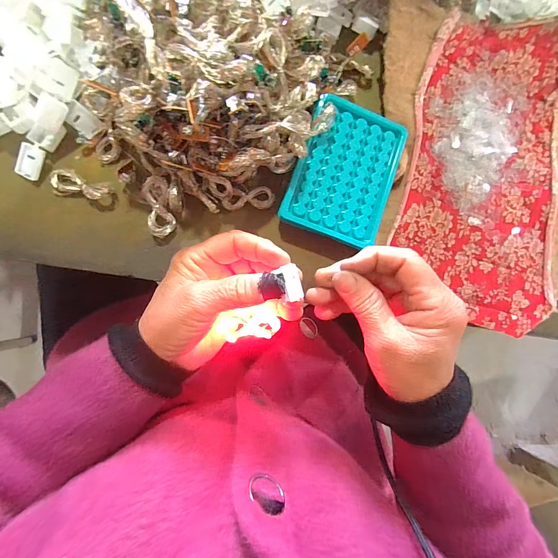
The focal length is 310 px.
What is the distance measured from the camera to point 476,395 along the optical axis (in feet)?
3.58

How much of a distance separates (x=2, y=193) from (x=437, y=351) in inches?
14.65

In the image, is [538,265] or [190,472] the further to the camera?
[538,265]

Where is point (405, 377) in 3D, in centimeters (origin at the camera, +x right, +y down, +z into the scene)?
(8.6, 6.7, 21.2)

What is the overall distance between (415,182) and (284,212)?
0.475 ft

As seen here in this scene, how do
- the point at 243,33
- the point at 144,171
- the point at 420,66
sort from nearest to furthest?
1. the point at 243,33
2. the point at 144,171
3. the point at 420,66

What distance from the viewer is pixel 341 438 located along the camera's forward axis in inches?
14.52

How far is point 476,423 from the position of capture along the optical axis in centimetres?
23.4

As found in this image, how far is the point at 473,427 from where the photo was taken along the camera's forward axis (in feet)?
0.76

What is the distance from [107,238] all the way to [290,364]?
241 millimetres

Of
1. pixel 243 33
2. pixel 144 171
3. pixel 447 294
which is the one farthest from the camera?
pixel 144 171

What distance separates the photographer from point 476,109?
1.117 ft

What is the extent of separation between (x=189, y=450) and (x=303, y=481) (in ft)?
0.29

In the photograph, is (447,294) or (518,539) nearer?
(447,294)

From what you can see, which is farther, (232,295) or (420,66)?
(420,66)

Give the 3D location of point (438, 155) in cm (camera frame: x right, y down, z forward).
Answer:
(17.1, -13.3, 33.5)

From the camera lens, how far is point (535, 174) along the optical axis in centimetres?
34.6

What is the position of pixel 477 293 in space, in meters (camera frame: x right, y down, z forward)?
(0.211, 0.015, 0.332)

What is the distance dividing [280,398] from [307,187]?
0.777 ft

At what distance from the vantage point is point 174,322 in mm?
218

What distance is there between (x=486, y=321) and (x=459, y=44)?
0.974 ft

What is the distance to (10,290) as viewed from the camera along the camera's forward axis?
2.971 feet

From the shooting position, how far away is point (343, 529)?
0.671ft
